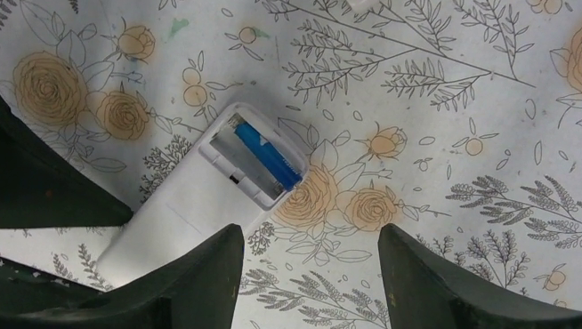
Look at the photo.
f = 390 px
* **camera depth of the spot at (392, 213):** 22 cm
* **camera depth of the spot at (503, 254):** 22 cm
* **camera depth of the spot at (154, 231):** 21 cm
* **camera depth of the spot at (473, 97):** 20 cm
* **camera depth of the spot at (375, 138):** 21 cm
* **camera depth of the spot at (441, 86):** 20 cm
